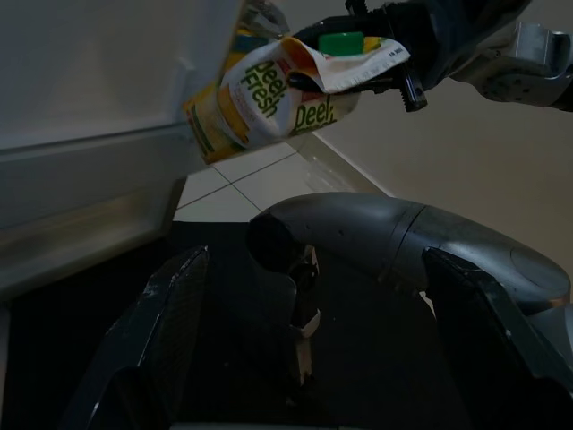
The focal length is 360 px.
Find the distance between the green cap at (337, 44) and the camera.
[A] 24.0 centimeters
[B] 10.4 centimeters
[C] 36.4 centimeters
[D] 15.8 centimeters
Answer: A
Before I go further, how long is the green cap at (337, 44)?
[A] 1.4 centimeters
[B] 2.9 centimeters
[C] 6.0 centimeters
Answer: B
